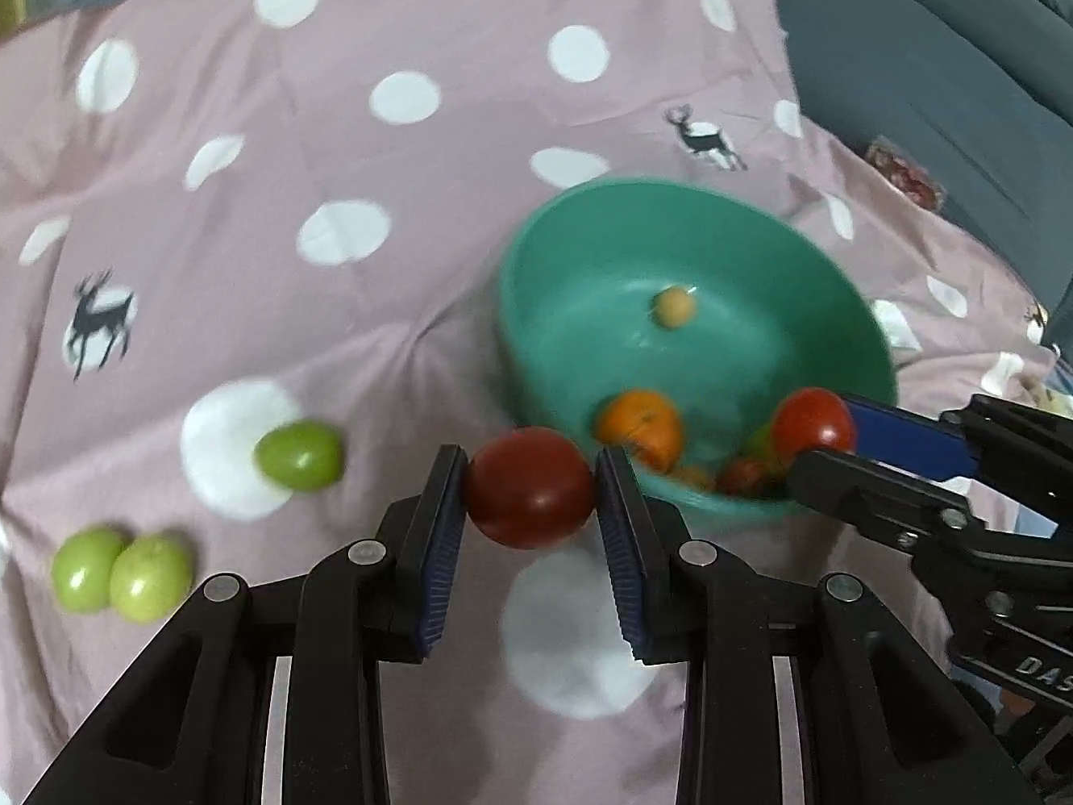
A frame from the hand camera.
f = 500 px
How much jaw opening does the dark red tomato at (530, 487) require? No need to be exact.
3 cm

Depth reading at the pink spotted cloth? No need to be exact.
38 cm

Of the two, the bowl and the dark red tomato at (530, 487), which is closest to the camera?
the dark red tomato

